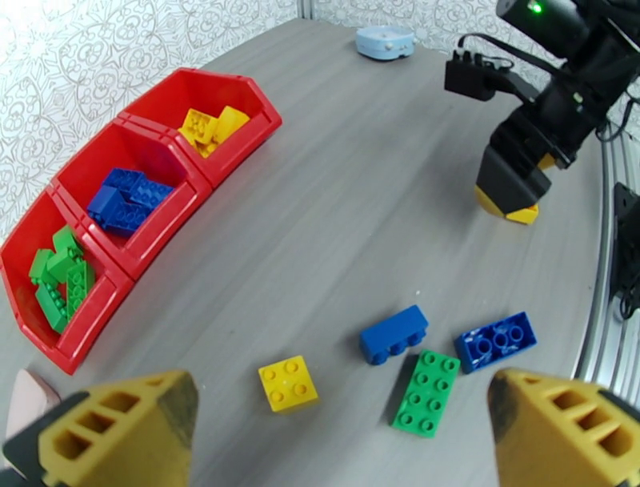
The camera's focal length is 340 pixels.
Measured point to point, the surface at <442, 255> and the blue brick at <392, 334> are 10.4 centimeters apart.
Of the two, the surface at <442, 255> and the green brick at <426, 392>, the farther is the surface at <442, 255>.
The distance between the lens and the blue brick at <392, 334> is 22.7 centimeters.
